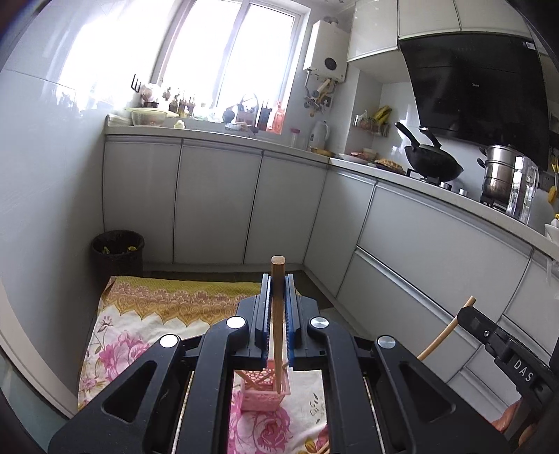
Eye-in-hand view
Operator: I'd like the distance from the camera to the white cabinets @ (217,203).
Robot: Along the camera's viewing axis, the white cabinets @ (217,203) are 105.1cm out.
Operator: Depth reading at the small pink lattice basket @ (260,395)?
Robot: The distance from the camera to the small pink lattice basket @ (260,395) comes out to 26.7cm.
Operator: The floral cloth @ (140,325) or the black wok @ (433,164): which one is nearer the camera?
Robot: In this photo, of the floral cloth @ (140,325) and the black wok @ (433,164), the one closer to the camera is the floral cloth.
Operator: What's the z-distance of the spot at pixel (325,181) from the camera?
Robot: The spot at pixel (325,181) has a depth from the camera of 124.1cm.
